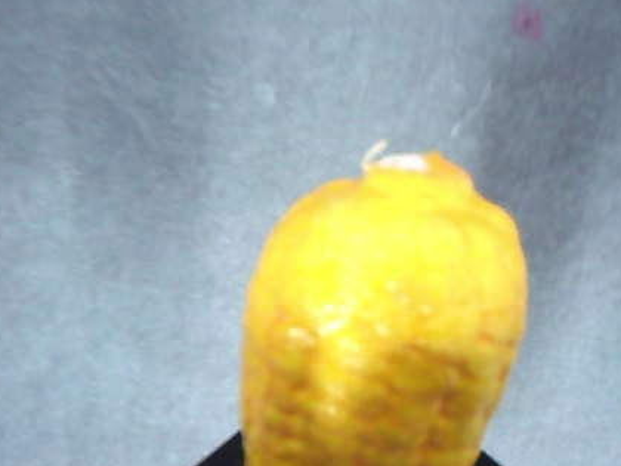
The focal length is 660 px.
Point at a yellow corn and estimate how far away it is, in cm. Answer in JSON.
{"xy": [389, 287], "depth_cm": 8.6}
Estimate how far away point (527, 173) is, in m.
0.253
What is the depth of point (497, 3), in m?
0.245
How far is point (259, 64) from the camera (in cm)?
25.5
